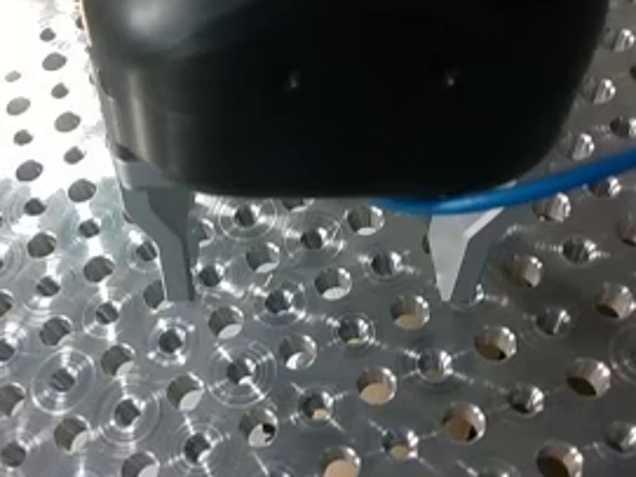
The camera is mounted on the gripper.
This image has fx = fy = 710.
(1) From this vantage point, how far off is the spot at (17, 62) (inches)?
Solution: 9.3 in
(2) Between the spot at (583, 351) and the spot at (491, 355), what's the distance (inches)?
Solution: 0.8 in
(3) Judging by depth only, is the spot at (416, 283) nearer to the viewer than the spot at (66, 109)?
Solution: yes
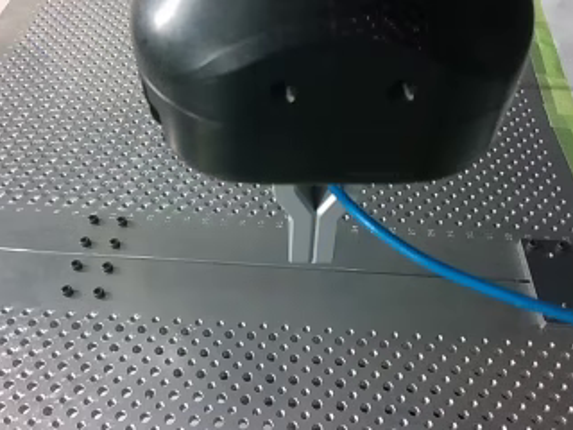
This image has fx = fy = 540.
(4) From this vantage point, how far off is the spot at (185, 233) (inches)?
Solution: 22.3 in
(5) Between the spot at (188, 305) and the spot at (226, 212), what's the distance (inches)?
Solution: 4.8 in
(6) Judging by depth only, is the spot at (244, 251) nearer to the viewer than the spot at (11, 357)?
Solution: no
